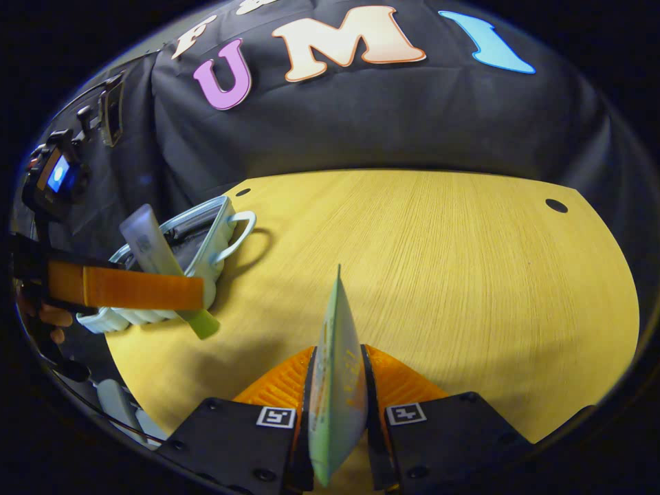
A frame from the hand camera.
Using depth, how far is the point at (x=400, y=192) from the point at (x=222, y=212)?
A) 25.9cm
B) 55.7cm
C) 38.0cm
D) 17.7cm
C
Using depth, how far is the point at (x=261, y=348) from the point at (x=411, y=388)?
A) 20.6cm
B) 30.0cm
A
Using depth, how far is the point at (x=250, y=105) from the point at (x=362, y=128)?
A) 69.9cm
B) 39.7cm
B
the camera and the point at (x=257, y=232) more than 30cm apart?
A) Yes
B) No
A
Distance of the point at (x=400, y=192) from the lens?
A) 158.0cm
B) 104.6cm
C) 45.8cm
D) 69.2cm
C
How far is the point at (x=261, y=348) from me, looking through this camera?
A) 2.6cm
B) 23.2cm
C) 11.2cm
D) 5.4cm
B
